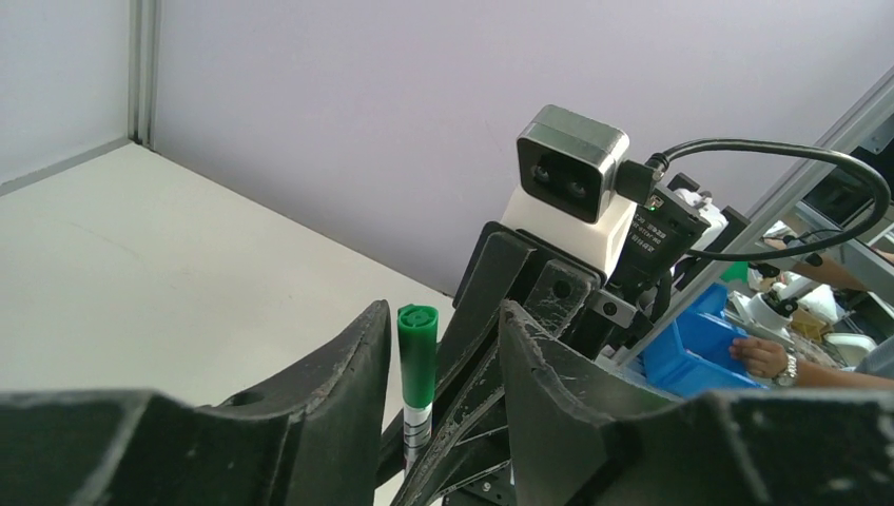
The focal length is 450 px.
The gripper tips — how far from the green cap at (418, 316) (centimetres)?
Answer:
2.0
